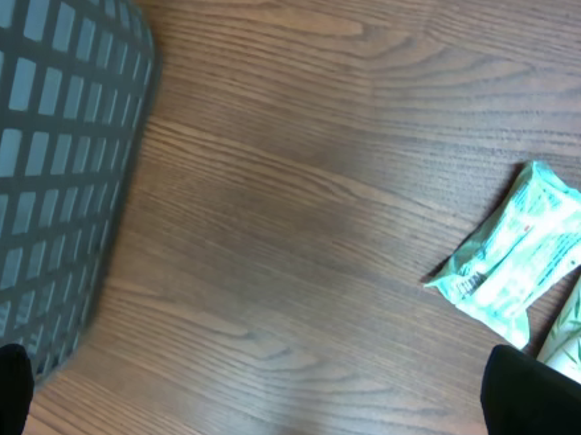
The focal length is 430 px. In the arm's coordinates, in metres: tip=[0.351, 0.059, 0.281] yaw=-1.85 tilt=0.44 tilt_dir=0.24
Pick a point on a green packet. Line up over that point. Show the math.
Green packet: pixel (548, 228)
Spot straight below the gripper: (322, 231)
Offset right in the image ≈ 0.164 m
Offset up in the image ≈ 0.012 m
Image right, in the arm's axes = (cos(yaw), sin(yaw)) = (cos(-1.85), sin(-1.85)) = (-0.276, -0.961)
Image up, in the arm's axes = (-sin(yaw), cos(yaw)) = (0.961, -0.276)
Move = offset right × image right + offset up × image up = 0.164 × (-0.276, -0.961) + 0.012 × (0.961, -0.276) = (-0.034, -0.161) m
New position = tip + move = (0.351, 0.059) + (-0.034, -0.161) = (0.317, -0.102) m
Length of the move = √((-0.034)² + (-0.161)²) = 0.165 m
Lined up already (within 0.02 m)? 0.165 ≥ 0.02, so no
